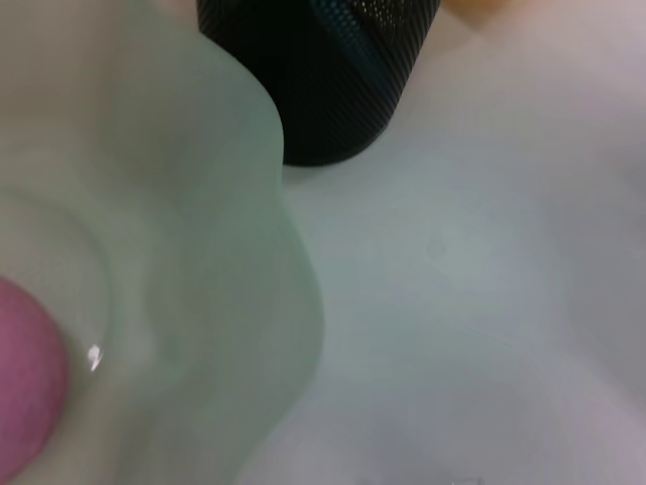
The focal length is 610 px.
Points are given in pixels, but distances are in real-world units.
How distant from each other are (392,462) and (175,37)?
0.153m

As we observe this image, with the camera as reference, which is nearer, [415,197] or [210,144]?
[210,144]

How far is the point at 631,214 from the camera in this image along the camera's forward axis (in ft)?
0.827

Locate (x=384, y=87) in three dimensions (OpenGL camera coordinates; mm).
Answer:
(23, 54, -211)

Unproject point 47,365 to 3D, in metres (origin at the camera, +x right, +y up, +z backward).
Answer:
(-0.072, -0.033, -0.168)

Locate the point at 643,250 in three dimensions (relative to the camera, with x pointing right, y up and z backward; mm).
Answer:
(130, -2, -247)

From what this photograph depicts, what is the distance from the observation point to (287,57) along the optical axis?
184mm

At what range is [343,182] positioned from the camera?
24.3cm

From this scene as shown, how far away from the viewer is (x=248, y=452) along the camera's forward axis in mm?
151

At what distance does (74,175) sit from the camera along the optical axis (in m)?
0.224

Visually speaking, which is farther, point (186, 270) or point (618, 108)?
point (618, 108)

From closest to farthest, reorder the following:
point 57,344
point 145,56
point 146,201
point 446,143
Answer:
1. point 57,344
2. point 145,56
3. point 146,201
4. point 446,143

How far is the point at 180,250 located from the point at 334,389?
0.072 m

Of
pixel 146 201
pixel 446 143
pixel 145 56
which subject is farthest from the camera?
pixel 446 143

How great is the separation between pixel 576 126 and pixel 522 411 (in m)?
0.124

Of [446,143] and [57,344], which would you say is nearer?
[57,344]

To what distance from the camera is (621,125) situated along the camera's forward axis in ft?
0.875

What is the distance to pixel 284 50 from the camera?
18.1cm

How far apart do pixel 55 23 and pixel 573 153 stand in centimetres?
20.4

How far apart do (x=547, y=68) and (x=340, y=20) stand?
0.143 metres

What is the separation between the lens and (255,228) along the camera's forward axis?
175mm

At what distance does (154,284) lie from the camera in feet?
0.698

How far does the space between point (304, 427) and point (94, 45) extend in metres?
0.145
